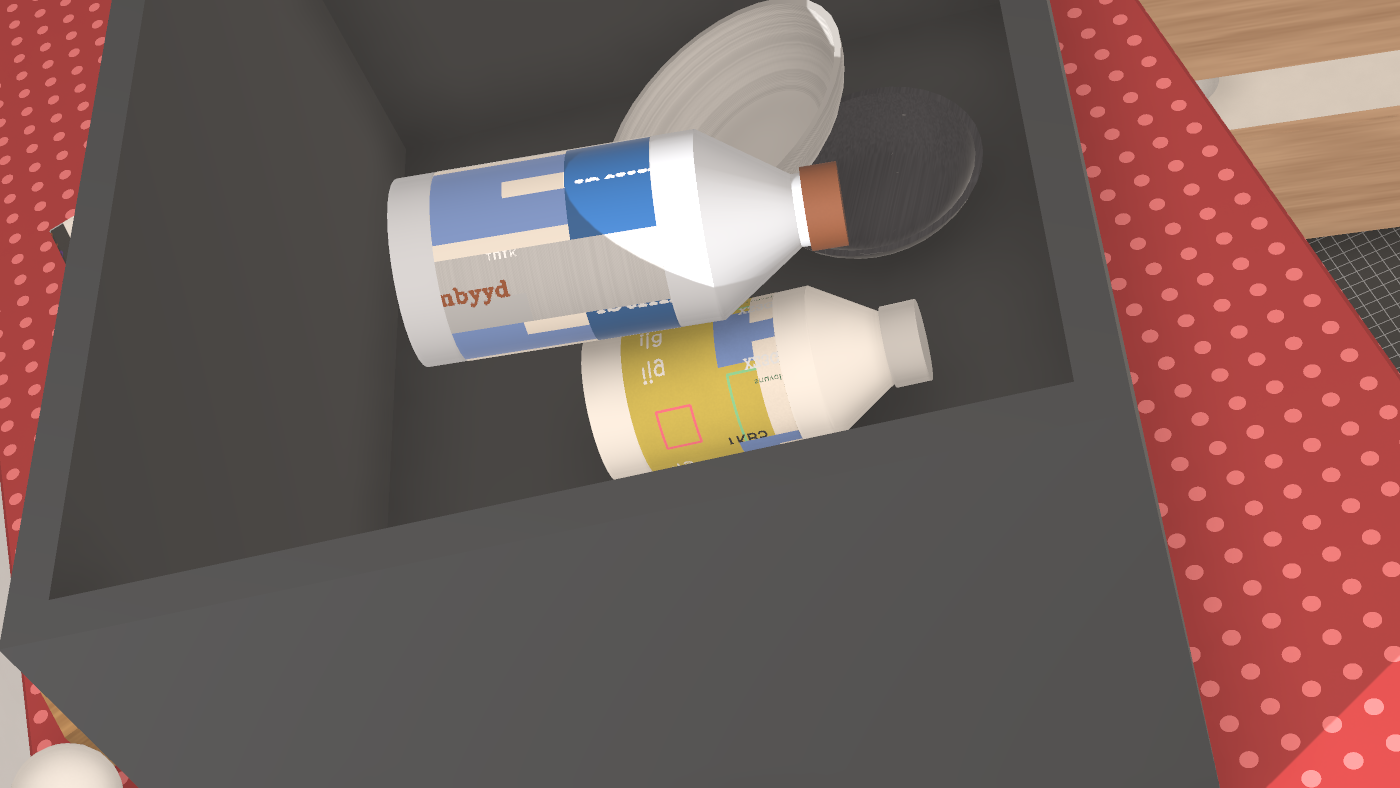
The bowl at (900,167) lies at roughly 89.9 cm from the camera.
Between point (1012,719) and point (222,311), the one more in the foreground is point (1012,719).
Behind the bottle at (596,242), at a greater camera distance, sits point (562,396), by 11.7 cm.
